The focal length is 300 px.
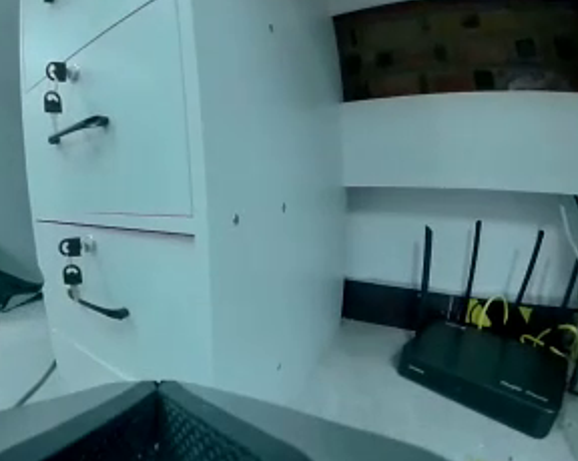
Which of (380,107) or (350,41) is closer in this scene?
(380,107)

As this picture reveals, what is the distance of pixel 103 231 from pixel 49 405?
22.7 centimetres

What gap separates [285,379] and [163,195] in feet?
0.952

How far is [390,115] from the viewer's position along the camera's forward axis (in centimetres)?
51.9

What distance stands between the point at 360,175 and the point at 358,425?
384 mm

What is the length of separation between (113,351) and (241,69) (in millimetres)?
311

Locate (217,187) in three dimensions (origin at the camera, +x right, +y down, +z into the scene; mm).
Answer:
(-49, -31, 213)

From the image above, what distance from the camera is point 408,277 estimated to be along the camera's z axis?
0.627 m

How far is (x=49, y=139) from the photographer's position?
0.249m

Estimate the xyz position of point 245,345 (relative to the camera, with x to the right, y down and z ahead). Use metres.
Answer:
(-0.034, 0.105, 0.270)

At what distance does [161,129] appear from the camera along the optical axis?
0.666ft

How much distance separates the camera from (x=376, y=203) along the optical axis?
2.061 ft

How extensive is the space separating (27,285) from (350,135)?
0.530 metres

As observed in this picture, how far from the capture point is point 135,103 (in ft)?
0.686

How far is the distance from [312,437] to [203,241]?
15.4cm

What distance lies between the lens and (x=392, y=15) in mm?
594

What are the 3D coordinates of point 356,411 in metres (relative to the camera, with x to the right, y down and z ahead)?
(0.104, 0.238, 0.398)

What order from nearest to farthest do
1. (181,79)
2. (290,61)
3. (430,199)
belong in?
(181,79) → (290,61) → (430,199)

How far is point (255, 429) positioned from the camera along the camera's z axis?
76 millimetres

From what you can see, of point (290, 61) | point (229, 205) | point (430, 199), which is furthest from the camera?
point (430, 199)

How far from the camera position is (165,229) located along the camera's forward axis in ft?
0.708

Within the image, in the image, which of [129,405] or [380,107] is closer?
[129,405]

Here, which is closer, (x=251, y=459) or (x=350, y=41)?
(x=251, y=459)
